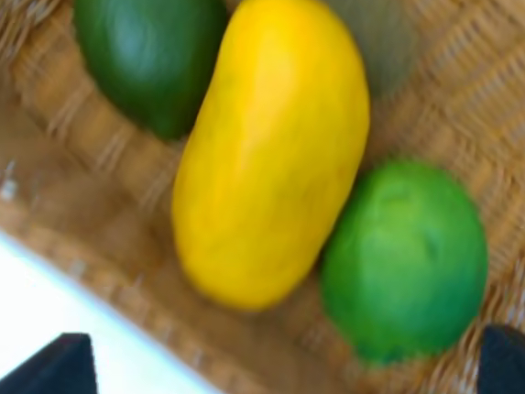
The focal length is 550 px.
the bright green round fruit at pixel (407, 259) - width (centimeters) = 6
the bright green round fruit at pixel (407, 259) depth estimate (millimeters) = 204
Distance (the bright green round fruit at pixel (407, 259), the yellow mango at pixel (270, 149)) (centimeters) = 7
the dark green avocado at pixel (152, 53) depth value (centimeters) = 19
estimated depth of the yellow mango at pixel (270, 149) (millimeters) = 184
